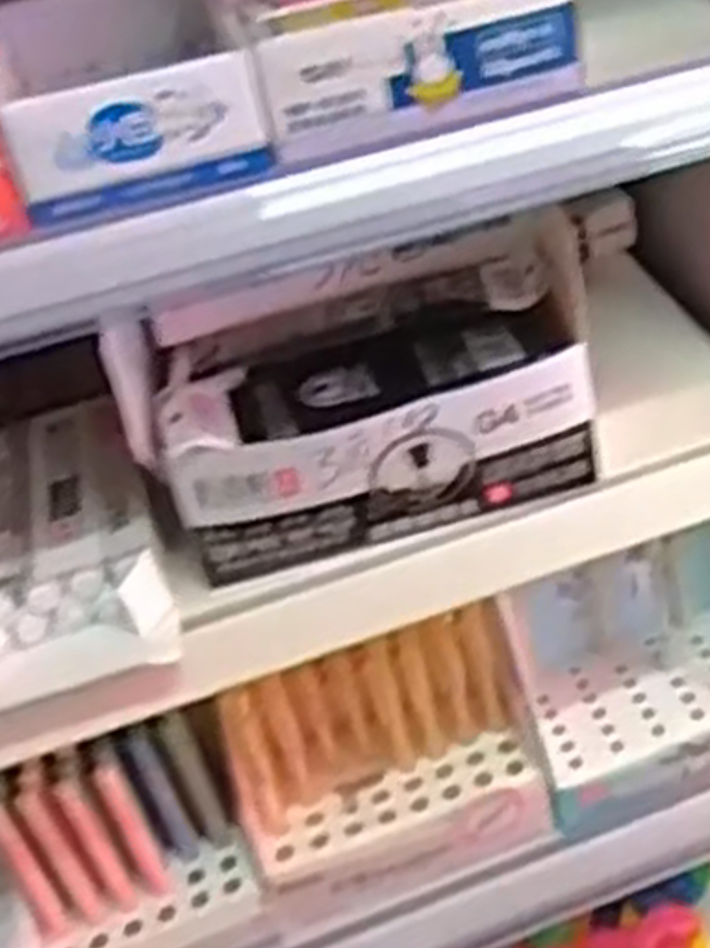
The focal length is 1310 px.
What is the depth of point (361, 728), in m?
0.68
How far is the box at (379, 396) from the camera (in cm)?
62.4
